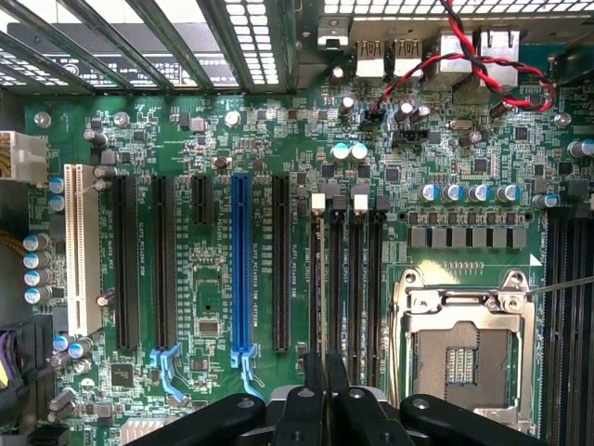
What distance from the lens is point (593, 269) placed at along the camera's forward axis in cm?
18.9

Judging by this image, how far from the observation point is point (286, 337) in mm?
192

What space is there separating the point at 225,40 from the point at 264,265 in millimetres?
109

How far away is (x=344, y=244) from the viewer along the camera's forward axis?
0.630ft

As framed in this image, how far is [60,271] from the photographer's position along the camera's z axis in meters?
0.195

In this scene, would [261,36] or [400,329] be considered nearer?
[261,36]

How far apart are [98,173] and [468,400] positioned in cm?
22.7

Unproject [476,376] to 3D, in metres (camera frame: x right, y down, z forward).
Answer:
(0.097, 0.080, 0.194)

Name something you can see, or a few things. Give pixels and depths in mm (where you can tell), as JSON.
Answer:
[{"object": "ram", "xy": [322, 305]}, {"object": "open CPU socket", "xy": [461, 353], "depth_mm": 193}]

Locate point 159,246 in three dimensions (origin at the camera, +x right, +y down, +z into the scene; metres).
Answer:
(-0.071, 0.010, 0.189)

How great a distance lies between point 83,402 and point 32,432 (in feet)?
0.096

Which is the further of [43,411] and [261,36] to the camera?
[43,411]

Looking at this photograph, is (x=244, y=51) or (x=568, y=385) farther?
(x=568, y=385)

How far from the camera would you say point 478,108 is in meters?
0.190

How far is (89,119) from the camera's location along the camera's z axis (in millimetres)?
191

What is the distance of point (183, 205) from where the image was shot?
0.635ft

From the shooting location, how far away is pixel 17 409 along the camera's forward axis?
0.147 m

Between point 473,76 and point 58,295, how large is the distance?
0.235 m
